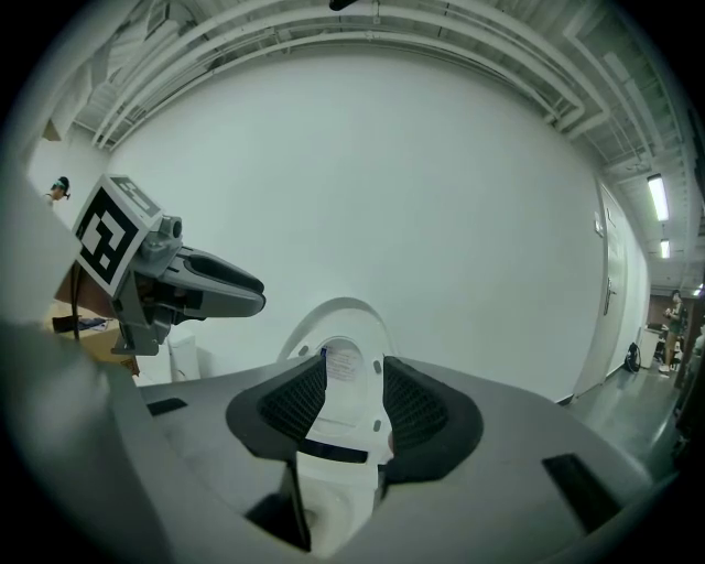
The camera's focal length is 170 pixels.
- pixel (419, 208) camera range: 0.594m
- line length pixel (348, 225) to pixel (419, 208): 0.282m
- viewer distance to pixel (359, 140): 0.591m
